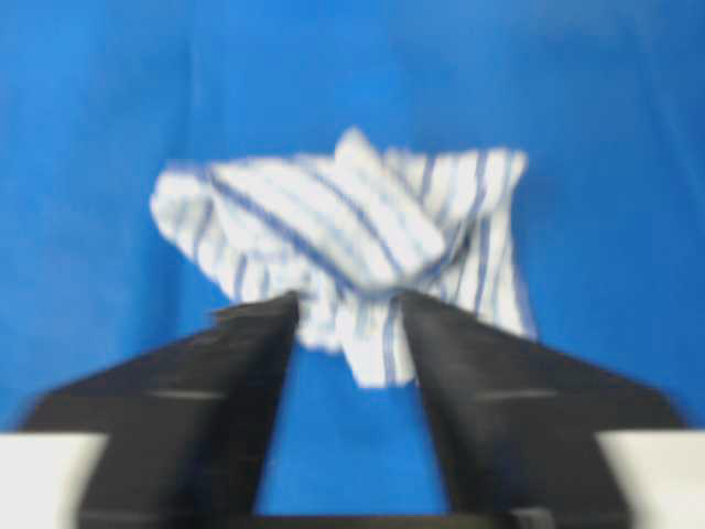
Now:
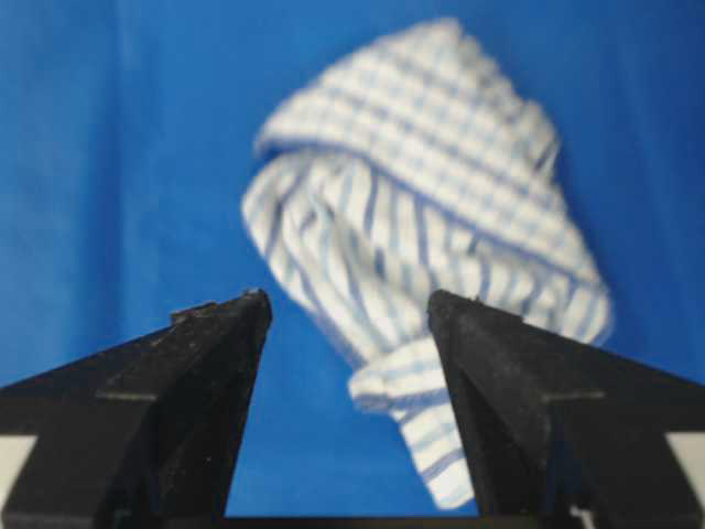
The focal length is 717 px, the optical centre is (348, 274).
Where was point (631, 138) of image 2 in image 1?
[678, 160]
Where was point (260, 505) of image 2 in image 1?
[306, 500]
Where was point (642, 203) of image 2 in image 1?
[694, 217]
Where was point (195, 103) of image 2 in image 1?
[257, 130]
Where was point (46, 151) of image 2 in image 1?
[117, 169]
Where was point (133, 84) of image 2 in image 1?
[201, 115]
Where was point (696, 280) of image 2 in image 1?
out of view
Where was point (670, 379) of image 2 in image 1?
on the gripper
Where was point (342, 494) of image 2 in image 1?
[392, 491]
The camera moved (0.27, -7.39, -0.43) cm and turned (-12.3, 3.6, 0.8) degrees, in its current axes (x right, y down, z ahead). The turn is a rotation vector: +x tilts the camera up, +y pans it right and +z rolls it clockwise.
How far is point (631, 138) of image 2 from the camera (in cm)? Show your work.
Match in image 1: (678, 160)
Lens distortion: small
Corrected for the turn = (678, 160) rotated by (12.3, -3.6, -0.8) degrees = (640, -5)
Parallax in y = -5 - 138 = -143 px
Pixels from centre = -5 - 274 = -279 px
Depth = (focal length · move down - pixels from centre · move ahead) / parallax = (717 · (-7.39) - (-279) · (-0.43)) / (-143) = (-5298.63 - 119.97) / (-143) = -5418.6 / (-143) = 37.9 cm
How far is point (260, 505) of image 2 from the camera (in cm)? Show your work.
Match in image 1: (306, 500)
Lens distortion: small
Corrected for the turn = (306, 500) rotated by (12.3, -3.6, -0.8) degrees = (265, 341)
Parallax in y = 341 - 505 = -164 px
Pixels from centre = 341 - 274 = 67 px
Depth = (focal length · move down - pixels from centre · move ahead) / parallax = (717 · (-7.39) - 67 · (-0.43)) / (-164) = (-5298.63 - (-28.81)) / (-164) = -5269.82 / (-164) = 32.1 cm
